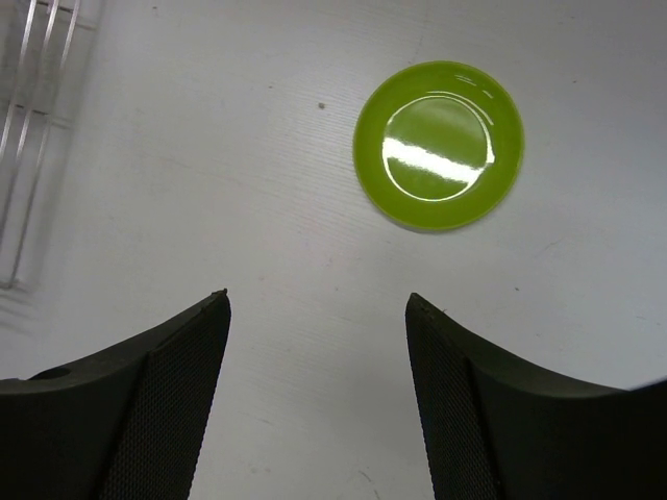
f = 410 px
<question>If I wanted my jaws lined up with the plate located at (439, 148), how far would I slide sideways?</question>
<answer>Right 4.1 inches</answer>
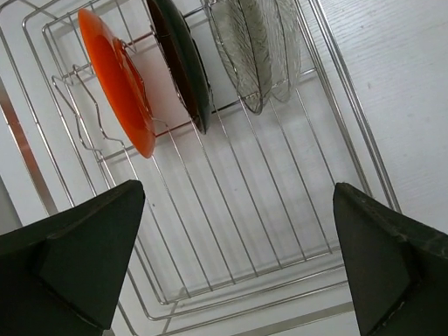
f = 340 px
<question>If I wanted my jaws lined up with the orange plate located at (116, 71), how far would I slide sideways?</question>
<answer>Left 4.1 inches</answer>
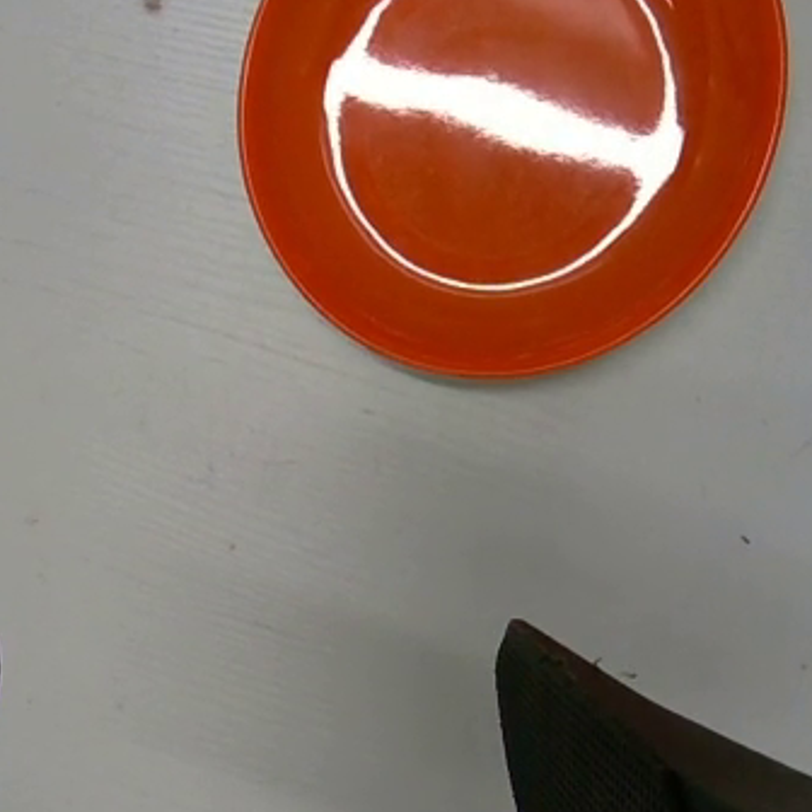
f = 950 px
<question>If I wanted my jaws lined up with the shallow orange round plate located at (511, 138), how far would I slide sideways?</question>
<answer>Right 2.9 inches</answer>
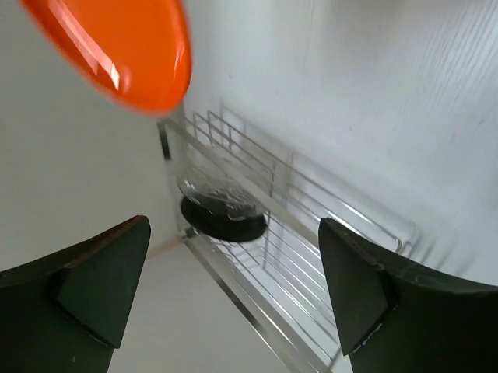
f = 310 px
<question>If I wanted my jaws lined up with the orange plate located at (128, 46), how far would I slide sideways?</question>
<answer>Left 2.8 inches</answer>
